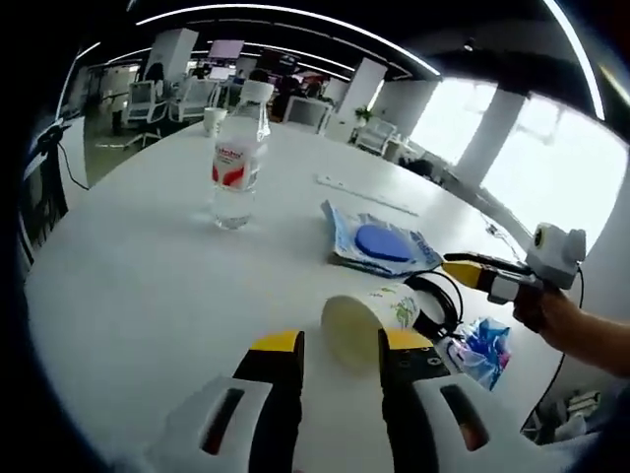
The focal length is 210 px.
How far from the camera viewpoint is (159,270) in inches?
6.15

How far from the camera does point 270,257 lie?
9.26 inches

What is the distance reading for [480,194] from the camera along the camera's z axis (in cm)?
224.0

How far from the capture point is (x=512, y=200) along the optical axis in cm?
180.2

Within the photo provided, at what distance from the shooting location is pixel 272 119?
6.017 feet

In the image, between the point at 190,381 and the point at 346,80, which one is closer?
the point at 190,381

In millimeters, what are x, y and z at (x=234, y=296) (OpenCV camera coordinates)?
(-96, 51, 180)

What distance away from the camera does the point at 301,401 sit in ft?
0.42

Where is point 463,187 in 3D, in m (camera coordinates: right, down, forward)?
(1.667, -0.716, 2.277)

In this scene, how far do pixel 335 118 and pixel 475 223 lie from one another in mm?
2584

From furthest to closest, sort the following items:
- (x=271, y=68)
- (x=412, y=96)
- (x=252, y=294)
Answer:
1. (x=412, y=96)
2. (x=271, y=68)
3. (x=252, y=294)

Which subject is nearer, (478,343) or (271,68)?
(478,343)

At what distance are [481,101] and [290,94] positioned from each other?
3.00 metres

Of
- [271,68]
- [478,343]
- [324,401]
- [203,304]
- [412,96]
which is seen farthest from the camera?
[412,96]

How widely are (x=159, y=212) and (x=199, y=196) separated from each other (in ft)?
0.23

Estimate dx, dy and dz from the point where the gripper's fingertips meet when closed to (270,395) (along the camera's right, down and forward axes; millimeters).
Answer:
(-20, 3, -68)

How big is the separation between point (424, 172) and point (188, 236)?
9.099 feet

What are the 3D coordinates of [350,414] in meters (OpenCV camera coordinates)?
(0.013, 0.144, 0.131)

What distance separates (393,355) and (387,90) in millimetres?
6999

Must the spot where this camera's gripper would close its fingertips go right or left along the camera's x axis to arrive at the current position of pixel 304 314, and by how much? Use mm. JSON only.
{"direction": "left", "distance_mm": 27}

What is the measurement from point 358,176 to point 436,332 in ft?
1.61

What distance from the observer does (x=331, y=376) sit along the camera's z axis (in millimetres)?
155

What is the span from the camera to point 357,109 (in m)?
3.17

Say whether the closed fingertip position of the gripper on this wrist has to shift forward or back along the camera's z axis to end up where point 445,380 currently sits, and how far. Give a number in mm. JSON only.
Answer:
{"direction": "back", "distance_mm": 68}

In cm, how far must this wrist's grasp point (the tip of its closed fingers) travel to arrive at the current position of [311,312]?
8.2

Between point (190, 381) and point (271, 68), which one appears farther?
point (271, 68)

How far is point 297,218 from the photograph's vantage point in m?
0.32
